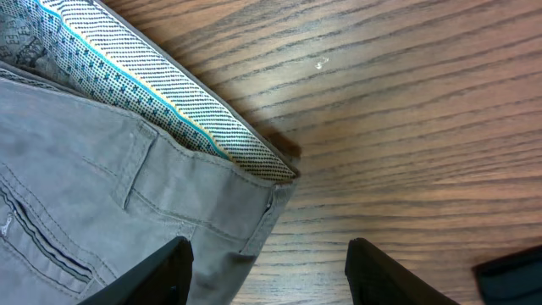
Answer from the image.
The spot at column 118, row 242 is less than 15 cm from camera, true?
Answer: no
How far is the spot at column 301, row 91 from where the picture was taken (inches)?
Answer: roughly 6.4 in
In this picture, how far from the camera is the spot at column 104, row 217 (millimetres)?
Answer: roughly 194 mm
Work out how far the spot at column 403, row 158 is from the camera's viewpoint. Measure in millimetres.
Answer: roughly 160 mm
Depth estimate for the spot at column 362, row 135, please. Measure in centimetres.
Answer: roughly 16.1 cm
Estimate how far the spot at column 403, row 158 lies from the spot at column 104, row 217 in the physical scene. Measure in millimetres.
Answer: roughly 204 mm
